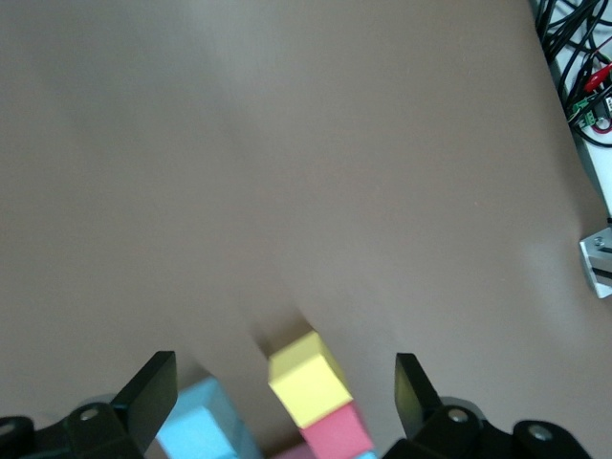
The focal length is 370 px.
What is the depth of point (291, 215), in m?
0.412
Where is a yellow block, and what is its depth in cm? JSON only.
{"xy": [307, 380], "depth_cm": 37.8}
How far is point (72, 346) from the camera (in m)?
0.411
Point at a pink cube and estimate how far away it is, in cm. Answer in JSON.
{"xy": [337, 437], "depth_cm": 39.4}
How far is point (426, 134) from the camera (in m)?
0.413
